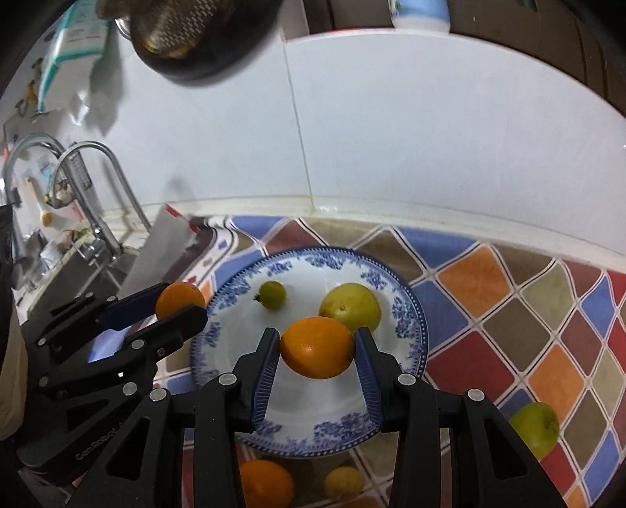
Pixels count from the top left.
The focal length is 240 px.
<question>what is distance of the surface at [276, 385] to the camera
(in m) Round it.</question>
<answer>0.18 m</answer>
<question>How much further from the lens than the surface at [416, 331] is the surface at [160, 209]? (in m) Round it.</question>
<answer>0.11 m</answer>
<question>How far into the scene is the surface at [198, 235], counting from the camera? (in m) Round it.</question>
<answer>0.35 m</answer>
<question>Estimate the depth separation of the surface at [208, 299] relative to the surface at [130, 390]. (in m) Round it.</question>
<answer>0.20 m</answer>
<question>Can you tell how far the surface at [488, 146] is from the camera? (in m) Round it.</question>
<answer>0.16 m</answer>
